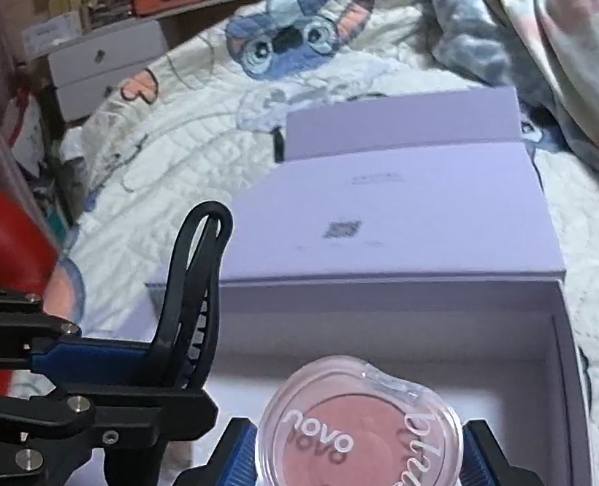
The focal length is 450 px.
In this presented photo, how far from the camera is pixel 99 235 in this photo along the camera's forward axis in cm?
39.0

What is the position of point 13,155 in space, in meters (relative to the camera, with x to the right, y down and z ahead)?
(-0.963, -0.324, 1.276)

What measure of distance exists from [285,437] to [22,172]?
1.576 m

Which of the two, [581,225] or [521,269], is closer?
[521,269]

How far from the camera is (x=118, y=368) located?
0.145 m

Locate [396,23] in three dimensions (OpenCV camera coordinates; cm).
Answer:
(14.6, -36.8, 67.0)

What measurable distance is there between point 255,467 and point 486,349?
0.445 ft

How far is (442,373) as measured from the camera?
0.675 ft

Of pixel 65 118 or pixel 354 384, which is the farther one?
pixel 65 118

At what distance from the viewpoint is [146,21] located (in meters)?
1.247

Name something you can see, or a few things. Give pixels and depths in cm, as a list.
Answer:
- blush compact [359,454]: 10.4 cm

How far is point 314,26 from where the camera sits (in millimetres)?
683

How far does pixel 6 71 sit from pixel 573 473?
6.456 ft

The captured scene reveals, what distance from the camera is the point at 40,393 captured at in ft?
0.839

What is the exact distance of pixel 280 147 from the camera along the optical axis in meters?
0.461

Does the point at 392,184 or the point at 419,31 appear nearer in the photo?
the point at 392,184

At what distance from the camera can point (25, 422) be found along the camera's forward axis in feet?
0.300

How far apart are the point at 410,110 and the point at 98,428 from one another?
1.196ft
